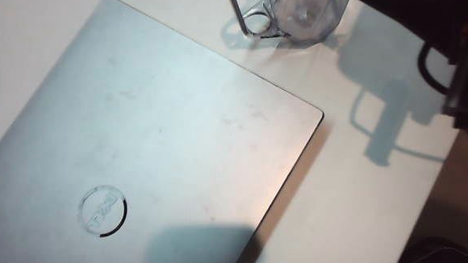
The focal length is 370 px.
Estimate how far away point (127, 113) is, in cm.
30.9
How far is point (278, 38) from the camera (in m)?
0.334
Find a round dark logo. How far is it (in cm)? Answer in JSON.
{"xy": [102, 209], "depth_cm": 29.5}
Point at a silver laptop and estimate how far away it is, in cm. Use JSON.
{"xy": [144, 164], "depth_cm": 29.9}
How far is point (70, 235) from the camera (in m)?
0.292
